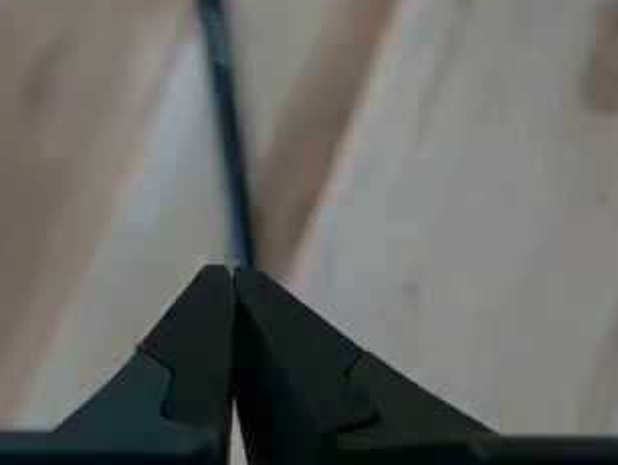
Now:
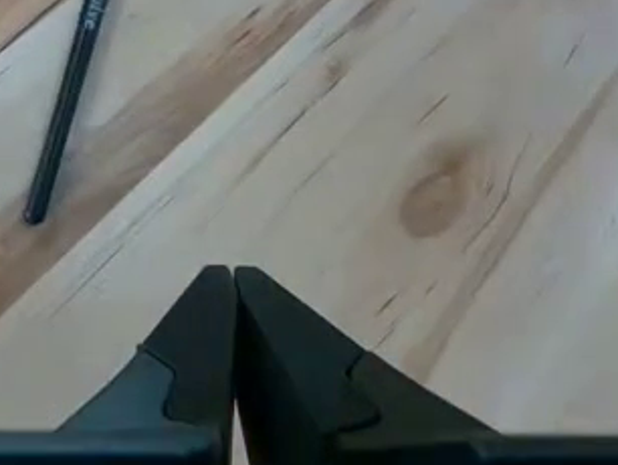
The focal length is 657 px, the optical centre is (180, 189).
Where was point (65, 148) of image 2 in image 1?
[245, 183]
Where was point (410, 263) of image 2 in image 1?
[613, 143]
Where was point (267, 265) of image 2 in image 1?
[474, 208]
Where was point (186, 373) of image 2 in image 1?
on the gripper
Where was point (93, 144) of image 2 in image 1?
[269, 167]
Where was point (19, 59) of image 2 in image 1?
[169, 117]
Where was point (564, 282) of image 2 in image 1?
out of view
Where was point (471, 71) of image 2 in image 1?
out of view
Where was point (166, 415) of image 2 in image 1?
on the gripper
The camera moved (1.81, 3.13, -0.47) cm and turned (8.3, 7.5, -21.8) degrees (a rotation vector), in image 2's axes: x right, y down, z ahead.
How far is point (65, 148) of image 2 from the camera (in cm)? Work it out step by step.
In image 1: (245, 183)
Lens distortion: small
Without the rotation = (245, 183) rotated by (-8.3, -7.5, 21.8) degrees = (140, 285)
Shift in y = 285 - 148 = 137 px
Pixels from centre = 285 - 189 = 96 px
Depth = (focal length × move down - pixels from centre × move ahead) / shift = (657 × 3.13 - 96 × (-0.47)) / 137 = (2056.41 - (-45.12)) / 137 = 2101.53 / 137 = 15.3 cm
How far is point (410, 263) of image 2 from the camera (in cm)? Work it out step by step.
In image 1: (613, 143)
Lens distortion: small
Without the rotation = (613, 143) rotated by (-8.3, -7.5, 21.8) degrees = (476, 376)
Shift in y = 376 - 263 = 113 px
Pixels from centre = 376 - 189 = 187 px
Depth = (focal length × move down - pixels from centre × move ahead) / shift = (657 × 3.13 - 187 × (-0.47)) / 113 = (2056.41 - (-87.89)) / 113 = 2144.3 / 113 = 19.0 cm
